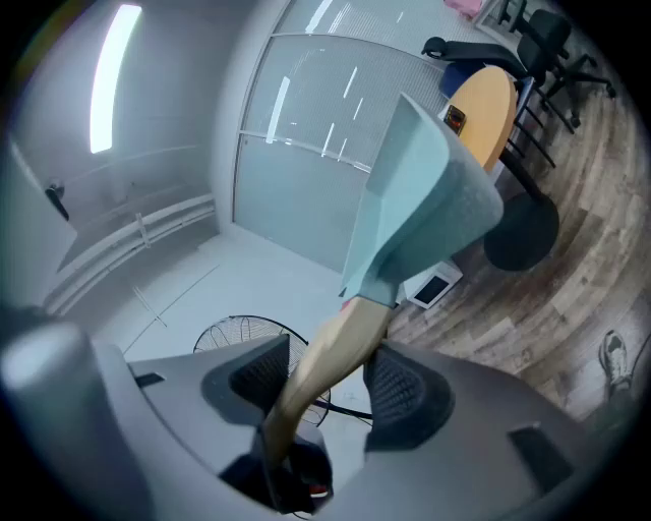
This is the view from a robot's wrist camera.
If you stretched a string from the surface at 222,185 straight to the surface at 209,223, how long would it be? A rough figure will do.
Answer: 0.7 m.
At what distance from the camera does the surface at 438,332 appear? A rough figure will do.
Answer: 0.9 m.
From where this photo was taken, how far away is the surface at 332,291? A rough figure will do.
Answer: 1.6 m.
